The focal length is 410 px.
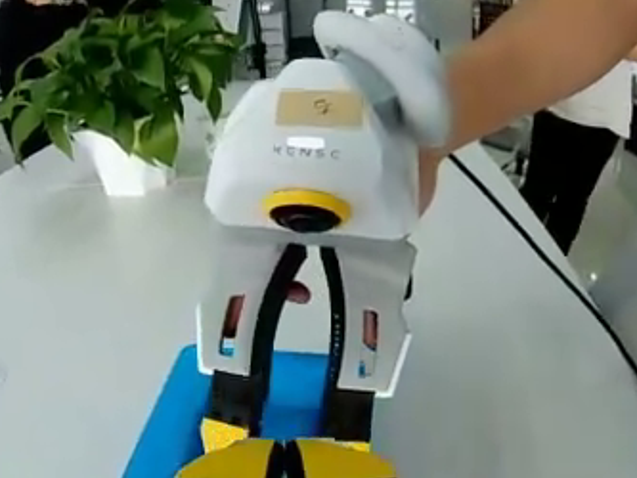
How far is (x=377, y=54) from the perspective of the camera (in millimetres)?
118

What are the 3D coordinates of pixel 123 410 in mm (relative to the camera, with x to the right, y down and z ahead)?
(-147, 130, 262)

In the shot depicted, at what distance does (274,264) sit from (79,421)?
0.222 meters

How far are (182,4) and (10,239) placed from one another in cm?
46.1

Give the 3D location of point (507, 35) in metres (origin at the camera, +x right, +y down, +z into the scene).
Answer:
(0.119, -0.126, 0.208)

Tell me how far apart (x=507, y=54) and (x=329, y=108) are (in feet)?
0.539

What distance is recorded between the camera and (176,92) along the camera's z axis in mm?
537

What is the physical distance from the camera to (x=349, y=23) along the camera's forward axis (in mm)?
121

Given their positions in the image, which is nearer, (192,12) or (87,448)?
(87,448)

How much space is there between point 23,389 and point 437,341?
36.4 cm

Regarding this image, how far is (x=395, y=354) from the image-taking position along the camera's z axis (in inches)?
6.25

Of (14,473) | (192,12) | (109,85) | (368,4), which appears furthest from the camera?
(368,4)

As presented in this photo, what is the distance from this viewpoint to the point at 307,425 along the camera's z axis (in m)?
0.255

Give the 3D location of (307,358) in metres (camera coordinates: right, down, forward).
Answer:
(-0.007, 0.075, 0.247)

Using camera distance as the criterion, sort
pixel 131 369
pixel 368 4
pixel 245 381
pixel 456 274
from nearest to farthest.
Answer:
pixel 245 381, pixel 131 369, pixel 456 274, pixel 368 4

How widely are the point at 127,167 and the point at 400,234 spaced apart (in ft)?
1.859

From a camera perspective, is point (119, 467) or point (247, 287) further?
point (119, 467)

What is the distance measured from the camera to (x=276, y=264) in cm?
16.9

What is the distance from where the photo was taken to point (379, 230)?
0.138 m

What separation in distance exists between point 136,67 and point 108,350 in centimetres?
35.0

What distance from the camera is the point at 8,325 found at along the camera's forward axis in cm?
33.5

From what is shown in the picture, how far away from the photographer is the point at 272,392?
26.2cm

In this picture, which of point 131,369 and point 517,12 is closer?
point 517,12
